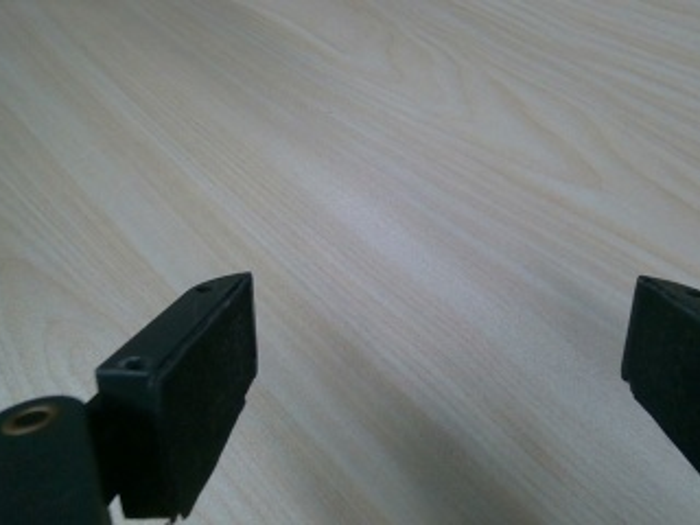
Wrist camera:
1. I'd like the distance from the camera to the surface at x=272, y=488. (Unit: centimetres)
14 cm
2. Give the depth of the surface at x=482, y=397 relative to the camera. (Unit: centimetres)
14 cm
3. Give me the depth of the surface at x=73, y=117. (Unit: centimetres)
22 cm
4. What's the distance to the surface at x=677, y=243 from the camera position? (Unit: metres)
0.15 m
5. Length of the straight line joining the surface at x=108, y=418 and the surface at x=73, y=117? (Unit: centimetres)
20 cm
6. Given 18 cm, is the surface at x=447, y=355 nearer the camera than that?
yep
